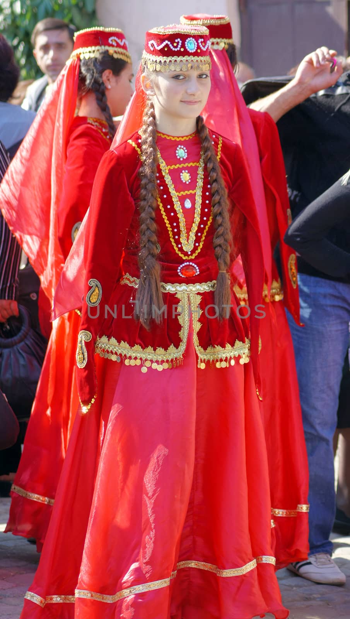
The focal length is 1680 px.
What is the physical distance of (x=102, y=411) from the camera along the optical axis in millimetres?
5609

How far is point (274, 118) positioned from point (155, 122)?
159 centimetres

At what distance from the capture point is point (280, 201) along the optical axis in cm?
691

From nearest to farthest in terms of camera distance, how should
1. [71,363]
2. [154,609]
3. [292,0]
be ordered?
[154,609] < [71,363] < [292,0]

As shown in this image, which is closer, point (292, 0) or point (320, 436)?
point (320, 436)

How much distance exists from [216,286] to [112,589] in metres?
1.06

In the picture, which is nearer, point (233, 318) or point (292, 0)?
point (233, 318)

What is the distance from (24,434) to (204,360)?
2.86 meters

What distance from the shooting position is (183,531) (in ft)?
18.6

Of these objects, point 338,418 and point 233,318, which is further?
point 338,418

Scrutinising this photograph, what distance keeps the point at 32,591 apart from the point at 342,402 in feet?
8.29

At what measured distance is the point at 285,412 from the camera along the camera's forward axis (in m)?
6.81

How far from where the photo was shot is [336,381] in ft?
23.2

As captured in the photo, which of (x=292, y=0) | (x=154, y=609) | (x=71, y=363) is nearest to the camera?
(x=154, y=609)

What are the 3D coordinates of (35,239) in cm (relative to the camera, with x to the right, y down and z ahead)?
(-58, -29, 706)

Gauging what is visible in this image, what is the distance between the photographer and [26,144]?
7172mm

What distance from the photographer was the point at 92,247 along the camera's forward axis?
543 cm

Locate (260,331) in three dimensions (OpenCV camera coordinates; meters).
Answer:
(0.35, 0.09, 6.80)

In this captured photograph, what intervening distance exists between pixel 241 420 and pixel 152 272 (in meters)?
0.61

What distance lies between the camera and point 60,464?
22.3 feet

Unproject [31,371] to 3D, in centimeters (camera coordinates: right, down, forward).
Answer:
(-66, 28, 769)

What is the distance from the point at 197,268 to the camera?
221 inches

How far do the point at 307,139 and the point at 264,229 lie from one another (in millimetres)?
843
